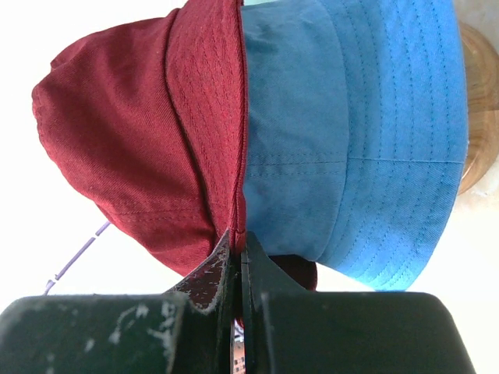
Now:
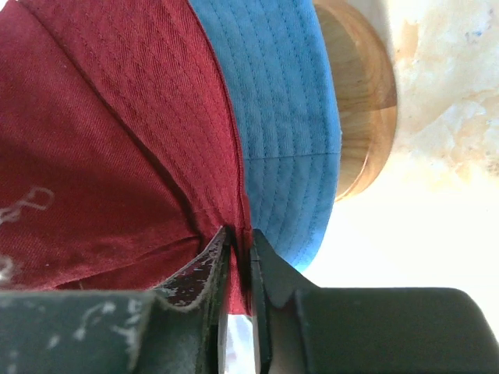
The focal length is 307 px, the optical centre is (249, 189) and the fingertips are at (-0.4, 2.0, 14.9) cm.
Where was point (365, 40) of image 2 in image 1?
[482, 49]
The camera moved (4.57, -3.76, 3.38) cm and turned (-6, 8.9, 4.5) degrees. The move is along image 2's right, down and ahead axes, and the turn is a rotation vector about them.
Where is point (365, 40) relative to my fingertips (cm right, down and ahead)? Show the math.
In image 1: (482, 49)
Lens distortion: small
Corrected for the turn = (482, 49) rotated by (6, -8.9, -4.5) degrees = (413, 8)
Shift in x = 413 − 365 = 48 px
Pixels from centre = 413 − 249 = 164 px
Depth = (focal length × move right − pixels from centre × move ahead) ÷ shift = (307 × 4.57 − 164 × 3.38) ÷ 48 = (1402.99 − 554.32) ÷ 48 = 848.67 ÷ 48 = 17.7 cm
Right of the camera ≈ 6.7 cm
Down from the camera ≈ -8.7 cm
Offset = (right, down, depth) − fingertips = (6.7, -8.7, 17.7) − (-0.4, 2.0, 14.9) = (7.1, -10.7, 2.8) cm
Between the fingers? no
